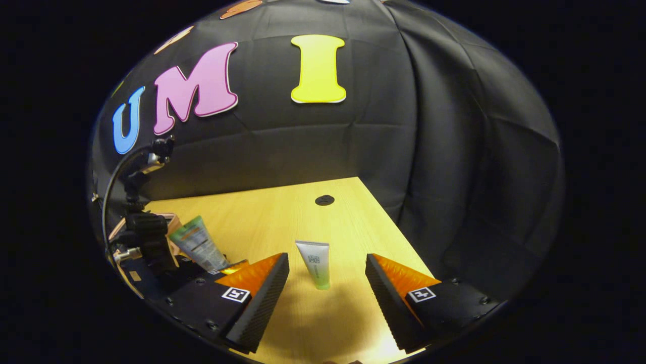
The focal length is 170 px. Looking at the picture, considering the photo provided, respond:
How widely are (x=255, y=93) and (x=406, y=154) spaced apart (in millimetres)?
584

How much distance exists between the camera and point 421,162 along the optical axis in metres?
0.551

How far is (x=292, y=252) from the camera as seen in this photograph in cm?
27.8

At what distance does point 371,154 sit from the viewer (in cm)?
54.9

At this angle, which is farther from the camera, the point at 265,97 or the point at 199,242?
the point at 265,97

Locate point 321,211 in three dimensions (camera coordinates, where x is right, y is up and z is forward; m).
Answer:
(-0.006, -0.071, 0.404)

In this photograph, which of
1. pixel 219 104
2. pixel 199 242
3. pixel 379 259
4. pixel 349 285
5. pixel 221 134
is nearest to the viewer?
pixel 379 259

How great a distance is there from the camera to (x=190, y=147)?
387mm

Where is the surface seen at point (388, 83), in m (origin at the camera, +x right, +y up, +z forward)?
(0.225, 0.406, 0.421)

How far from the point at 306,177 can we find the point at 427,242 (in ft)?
1.981

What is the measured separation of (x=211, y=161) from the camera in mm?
441

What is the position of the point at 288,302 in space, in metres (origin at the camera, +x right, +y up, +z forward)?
(-0.051, -0.191, 0.173)

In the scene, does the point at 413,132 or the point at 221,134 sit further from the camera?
the point at 413,132

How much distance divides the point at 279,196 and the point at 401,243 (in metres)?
0.378

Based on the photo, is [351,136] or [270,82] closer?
[270,82]

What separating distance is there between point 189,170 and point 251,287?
588mm

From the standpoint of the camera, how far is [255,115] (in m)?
0.396

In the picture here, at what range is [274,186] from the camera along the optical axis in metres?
0.556

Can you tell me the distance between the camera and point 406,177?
621 mm

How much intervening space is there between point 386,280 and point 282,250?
0.239 meters

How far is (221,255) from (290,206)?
0.265 m

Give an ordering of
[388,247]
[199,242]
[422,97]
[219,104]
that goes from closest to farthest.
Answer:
[199,242] < [388,247] < [219,104] < [422,97]

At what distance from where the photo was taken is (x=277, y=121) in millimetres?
424
